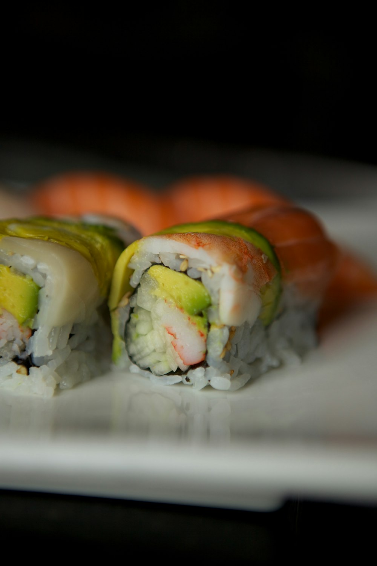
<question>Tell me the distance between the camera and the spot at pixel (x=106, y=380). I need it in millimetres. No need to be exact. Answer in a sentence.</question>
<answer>The spot at pixel (x=106, y=380) is at a depth of 239 mm.</answer>
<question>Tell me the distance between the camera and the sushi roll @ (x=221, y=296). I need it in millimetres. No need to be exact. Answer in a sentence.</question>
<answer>The sushi roll @ (x=221, y=296) is at a depth of 227 mm.</answer>
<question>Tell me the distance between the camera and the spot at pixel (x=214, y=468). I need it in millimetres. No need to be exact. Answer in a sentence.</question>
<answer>The spot at pixel (x=214, y=468) is at a depth of 195 mm.</answer>
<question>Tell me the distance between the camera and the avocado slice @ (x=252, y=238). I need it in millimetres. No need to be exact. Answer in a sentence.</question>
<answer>The avocado slice @ (x=252, y=238) is at a depth of 247 mm.</answer>
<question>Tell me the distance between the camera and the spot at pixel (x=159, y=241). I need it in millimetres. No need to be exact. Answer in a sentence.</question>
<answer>The spot at pixel (x=159, y=241) is at a depth of 233 mm.</answer>
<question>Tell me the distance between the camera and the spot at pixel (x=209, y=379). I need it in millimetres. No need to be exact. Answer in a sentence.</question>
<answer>The spot at pixel (x=209, y=379) is at a depth of 234 mm.</answer>
